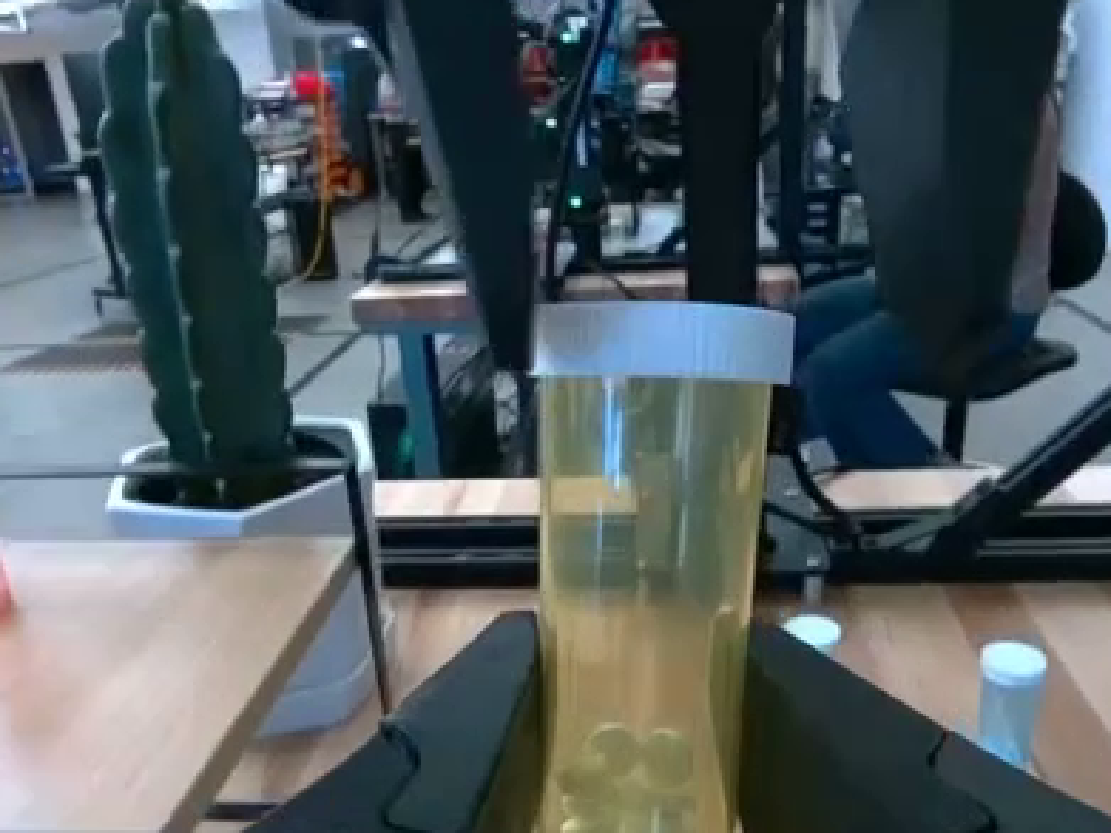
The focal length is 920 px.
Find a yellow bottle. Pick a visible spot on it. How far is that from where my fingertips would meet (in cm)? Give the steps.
Where the fingertips would meet: pixel (648, 660), depth ≈ 11.0 cm
Yellow bottle: pixel (660, 373), depth ≈ 9.2 cm
Ahead = object depth - fingertip depth = 9.2 - 11.0 = -1.8 cm
Right of the fingertips ≈ 0.0 cm
Down from the fingertips ≈ -3.2 cm
Straight-line distance = √(ahead² + right² + down²) = √((-1.8)² + 0.0² + (-3.2)²) = 3.7 cm
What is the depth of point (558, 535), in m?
0.10
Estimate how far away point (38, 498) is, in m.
2.99
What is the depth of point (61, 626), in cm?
31.9
